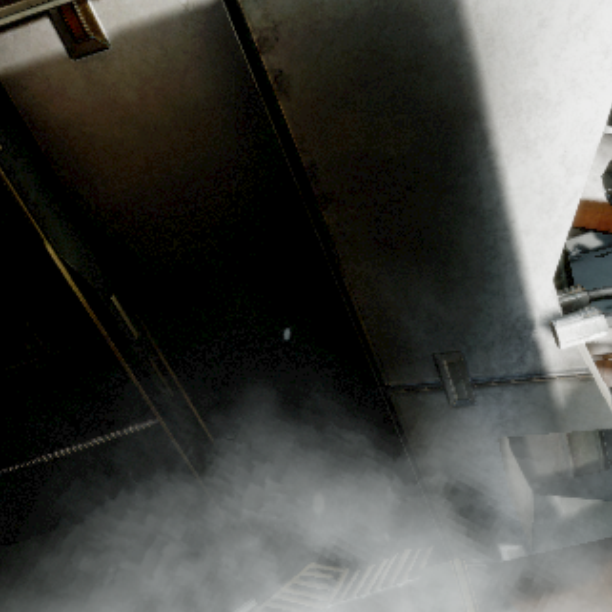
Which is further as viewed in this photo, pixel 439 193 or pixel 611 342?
pixel 611 342

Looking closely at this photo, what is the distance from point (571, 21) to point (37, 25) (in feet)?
5.56

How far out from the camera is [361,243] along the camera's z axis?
2019 millimetres

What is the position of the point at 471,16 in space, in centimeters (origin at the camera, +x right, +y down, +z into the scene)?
(44, -76, 149)

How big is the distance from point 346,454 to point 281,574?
0.77 metres

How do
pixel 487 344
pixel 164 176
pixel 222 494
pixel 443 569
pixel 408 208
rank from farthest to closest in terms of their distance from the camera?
pixel 222 494 → pixel 443 569 → pixel 164 176 → pixel 487 344 → pixel 408 208

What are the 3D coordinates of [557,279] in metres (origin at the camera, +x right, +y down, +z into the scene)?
(1.05, -0.11, 2.40)

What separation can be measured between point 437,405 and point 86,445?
143cm

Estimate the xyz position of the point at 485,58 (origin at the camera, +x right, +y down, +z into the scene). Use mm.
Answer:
(485, -669, 1541)

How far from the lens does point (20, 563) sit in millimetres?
3021

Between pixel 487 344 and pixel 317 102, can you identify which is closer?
pixel 317 102

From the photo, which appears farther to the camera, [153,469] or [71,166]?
[153,469]

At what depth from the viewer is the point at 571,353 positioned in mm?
1994

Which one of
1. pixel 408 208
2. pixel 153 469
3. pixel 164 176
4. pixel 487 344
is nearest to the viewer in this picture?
pixel 408 208

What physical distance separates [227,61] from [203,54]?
0.27 ft

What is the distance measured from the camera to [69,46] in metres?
2.12

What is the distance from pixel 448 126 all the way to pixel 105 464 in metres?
1.98

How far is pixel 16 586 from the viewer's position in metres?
3.10

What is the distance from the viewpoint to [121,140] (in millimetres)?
2278

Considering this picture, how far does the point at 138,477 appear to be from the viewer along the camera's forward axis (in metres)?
2.78

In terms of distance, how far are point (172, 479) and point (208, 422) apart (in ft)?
0.96

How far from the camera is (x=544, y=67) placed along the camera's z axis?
1501 mm

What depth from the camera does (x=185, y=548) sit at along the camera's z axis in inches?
118
